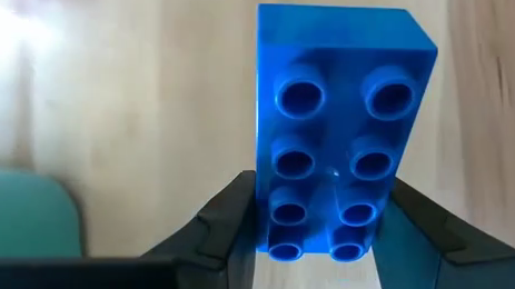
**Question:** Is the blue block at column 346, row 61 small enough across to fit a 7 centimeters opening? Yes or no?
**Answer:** Yes.

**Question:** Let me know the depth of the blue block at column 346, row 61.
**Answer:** 0.065 meters.

